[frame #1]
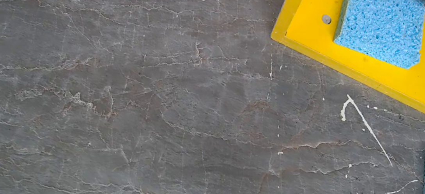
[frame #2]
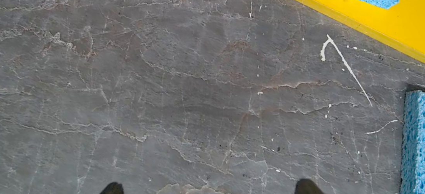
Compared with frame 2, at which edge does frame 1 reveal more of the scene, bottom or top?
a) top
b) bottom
a)
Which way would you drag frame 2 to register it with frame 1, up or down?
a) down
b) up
a)
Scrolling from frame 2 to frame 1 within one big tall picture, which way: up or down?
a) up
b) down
a)
